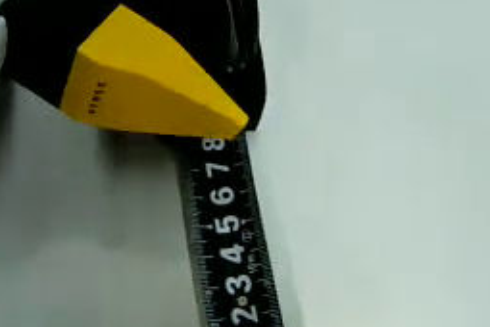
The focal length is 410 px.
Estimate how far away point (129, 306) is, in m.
0.133
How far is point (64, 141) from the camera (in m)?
0.160
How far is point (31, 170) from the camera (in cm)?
15.6
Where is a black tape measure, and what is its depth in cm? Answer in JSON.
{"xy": [237, 293], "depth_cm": 11.1}
